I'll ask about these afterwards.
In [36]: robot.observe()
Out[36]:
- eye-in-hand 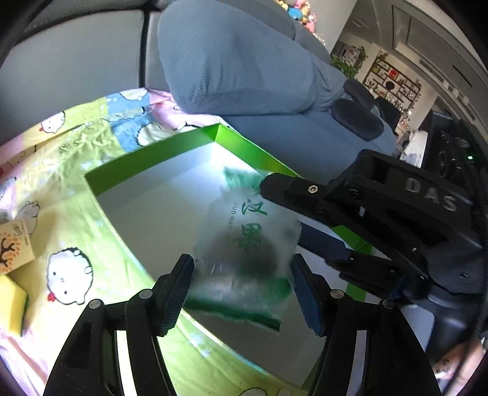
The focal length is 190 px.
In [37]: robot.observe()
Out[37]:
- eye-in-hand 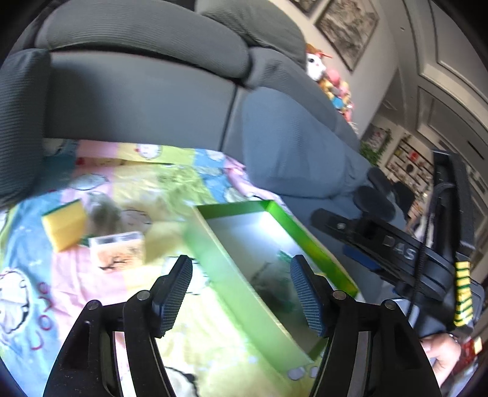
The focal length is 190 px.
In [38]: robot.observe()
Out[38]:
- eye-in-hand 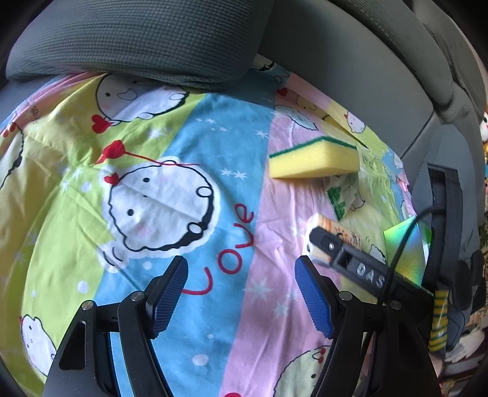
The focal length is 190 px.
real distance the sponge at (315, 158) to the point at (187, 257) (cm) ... 13.5
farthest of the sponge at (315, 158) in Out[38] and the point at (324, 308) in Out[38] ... sponge at (315, 158) in Out[38]
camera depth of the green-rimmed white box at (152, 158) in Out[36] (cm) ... 19.6
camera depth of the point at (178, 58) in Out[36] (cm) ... 28.8
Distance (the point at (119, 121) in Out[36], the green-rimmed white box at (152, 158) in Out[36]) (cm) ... 23.5
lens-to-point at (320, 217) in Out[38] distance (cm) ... 18.3
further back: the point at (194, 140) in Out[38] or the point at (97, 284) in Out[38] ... point at (194, 140) in Out[38]
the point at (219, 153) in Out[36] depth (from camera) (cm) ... 25.9
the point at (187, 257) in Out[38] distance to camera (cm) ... 14.5
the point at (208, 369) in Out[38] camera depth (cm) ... 10.6
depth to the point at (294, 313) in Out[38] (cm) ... 15.3
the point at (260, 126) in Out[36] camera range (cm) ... 46.4
